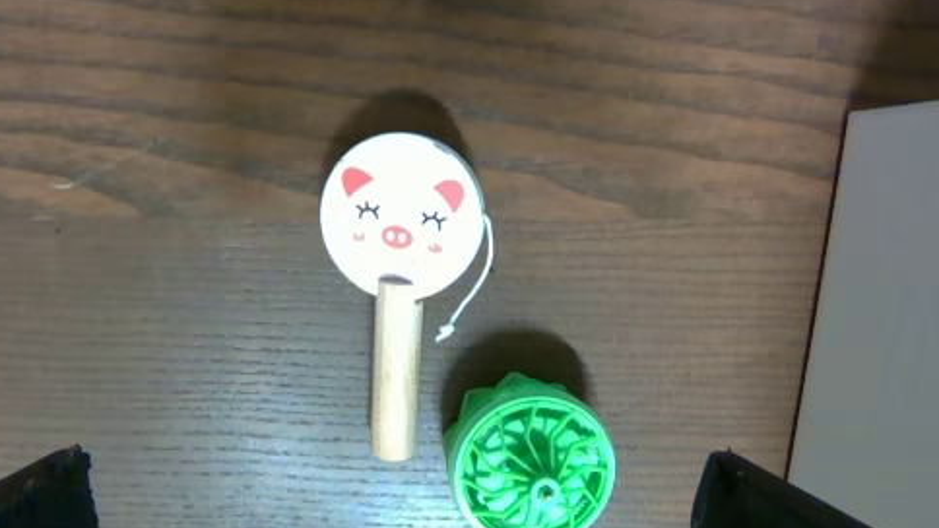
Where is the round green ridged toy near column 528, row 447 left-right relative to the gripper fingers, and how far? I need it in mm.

44 millimeters right

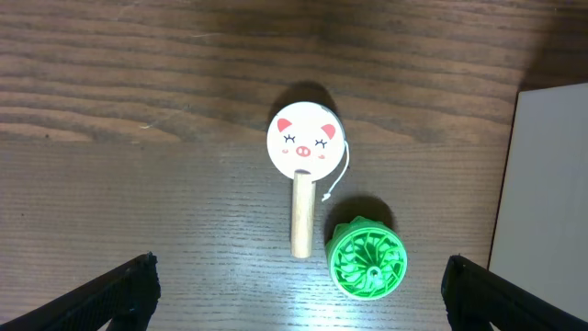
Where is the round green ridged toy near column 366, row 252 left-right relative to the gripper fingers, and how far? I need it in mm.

45 millimeters right

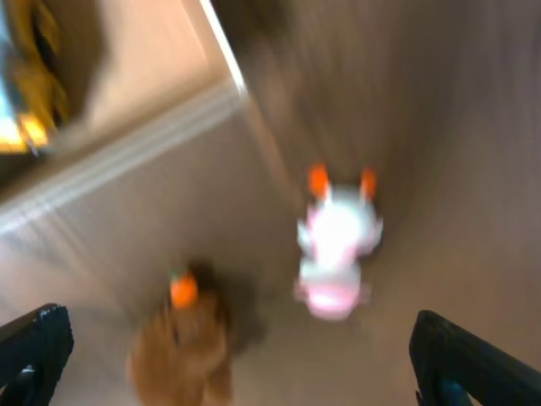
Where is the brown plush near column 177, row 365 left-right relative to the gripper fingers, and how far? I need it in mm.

46 millimeters left

